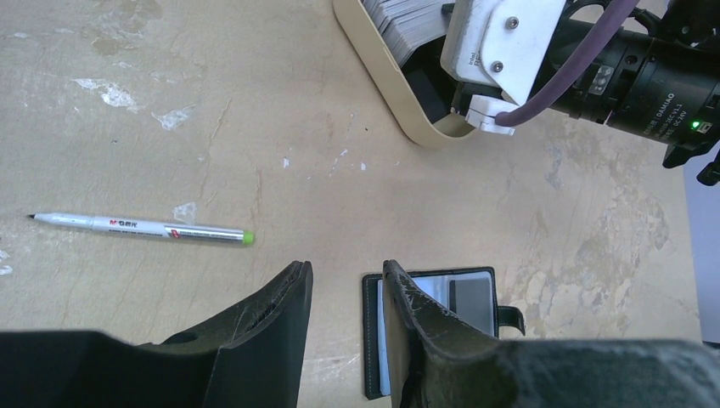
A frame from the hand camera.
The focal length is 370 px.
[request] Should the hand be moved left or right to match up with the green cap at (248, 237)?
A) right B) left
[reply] B
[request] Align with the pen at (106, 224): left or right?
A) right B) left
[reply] B
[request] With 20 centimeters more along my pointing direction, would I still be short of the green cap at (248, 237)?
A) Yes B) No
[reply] B
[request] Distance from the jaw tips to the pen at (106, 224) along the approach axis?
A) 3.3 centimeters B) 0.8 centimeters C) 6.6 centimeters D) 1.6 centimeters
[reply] C
